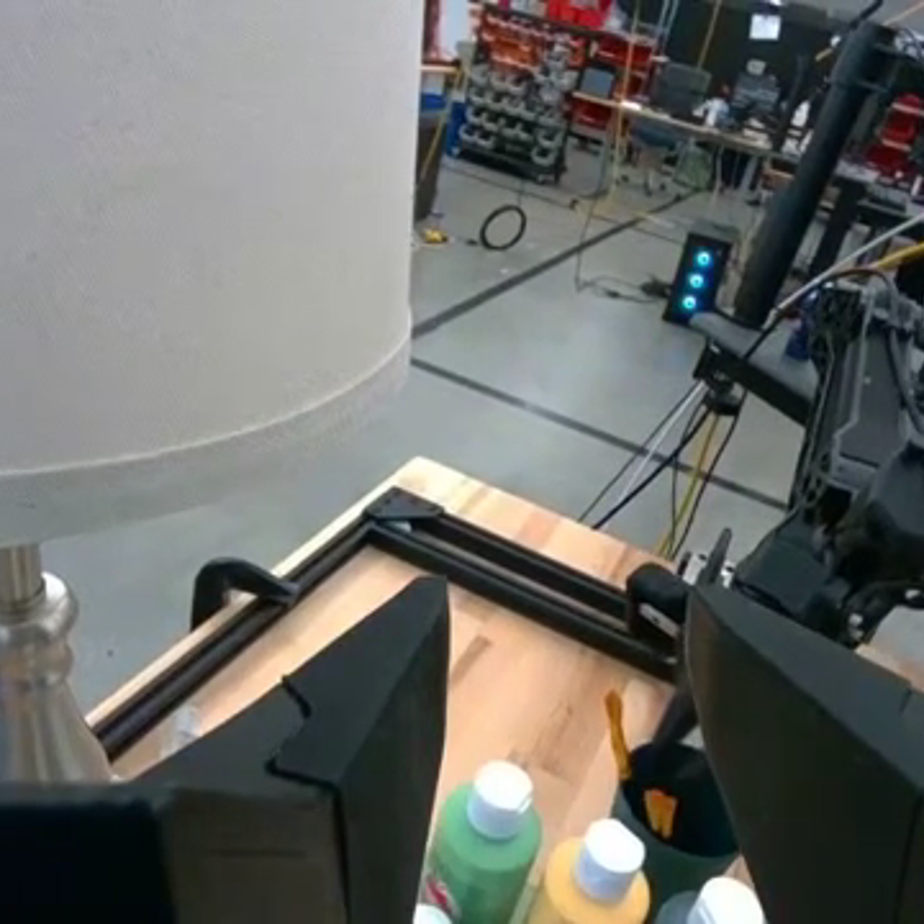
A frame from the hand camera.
Distance between end-effector fingertips and the green bottle?
A. 21.6 centimetres
B. 65.7 centimetres
C. 31.3 centimetres
D. 45.3 centimetres

C

